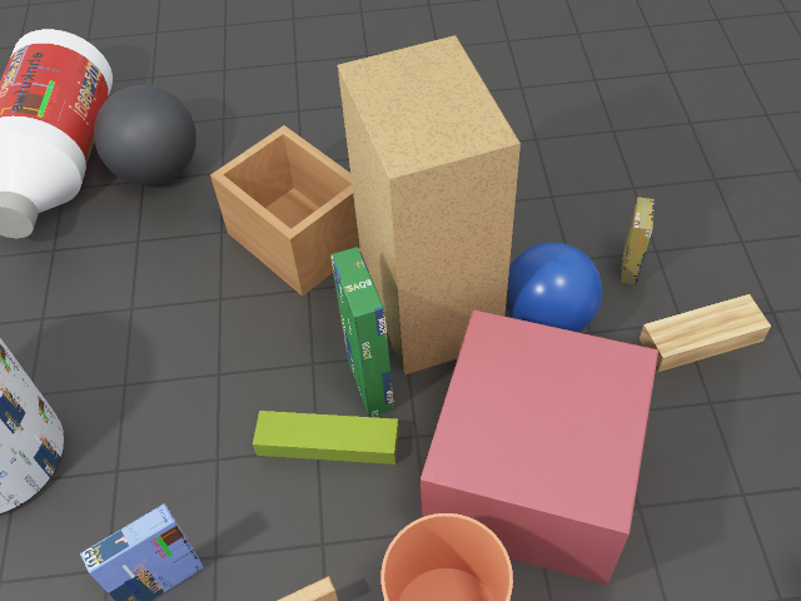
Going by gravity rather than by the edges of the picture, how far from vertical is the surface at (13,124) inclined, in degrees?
86°
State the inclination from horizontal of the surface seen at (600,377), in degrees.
0°
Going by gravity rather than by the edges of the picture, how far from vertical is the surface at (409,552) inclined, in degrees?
1°
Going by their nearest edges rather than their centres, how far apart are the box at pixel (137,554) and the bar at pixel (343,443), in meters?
0.06 m
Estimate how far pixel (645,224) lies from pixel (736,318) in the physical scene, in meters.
0.08 m
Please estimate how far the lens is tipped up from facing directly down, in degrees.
36°
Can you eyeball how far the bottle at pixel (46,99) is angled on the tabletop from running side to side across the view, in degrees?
89°
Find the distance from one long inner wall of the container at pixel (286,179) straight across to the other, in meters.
0.05 m
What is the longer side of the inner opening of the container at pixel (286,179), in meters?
0.06 m
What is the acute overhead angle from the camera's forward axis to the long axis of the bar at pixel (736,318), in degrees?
76°
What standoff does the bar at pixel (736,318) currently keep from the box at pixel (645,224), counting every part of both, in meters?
0.04 m
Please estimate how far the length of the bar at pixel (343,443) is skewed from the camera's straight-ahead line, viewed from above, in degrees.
81°
